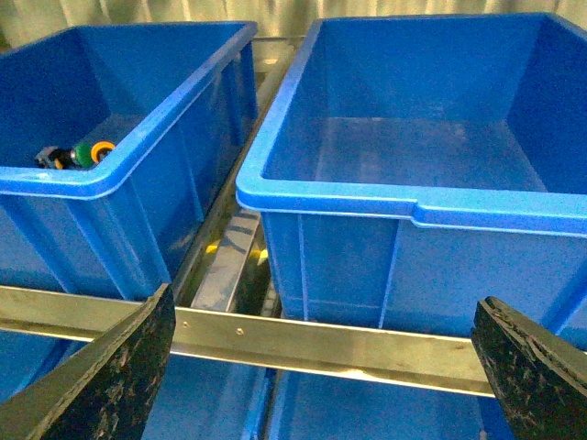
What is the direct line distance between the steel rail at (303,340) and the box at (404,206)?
The steel rail at (303,340) and the box at (404,206) sit about 0.164m from each other.
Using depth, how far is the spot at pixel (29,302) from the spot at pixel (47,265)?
The spot at pixel (47,265) lies at a distance from the spot at pixel (29,302) of about 0.056m.
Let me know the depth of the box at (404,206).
The distance between the camera and the box at (404,206) comes out to 0.214m.
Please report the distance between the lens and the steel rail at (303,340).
The distance from the camera to the steel rail at (303,340) is 0.320m.
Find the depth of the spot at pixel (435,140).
The spot at pixel (435,140) is at a depth of 0.633m.
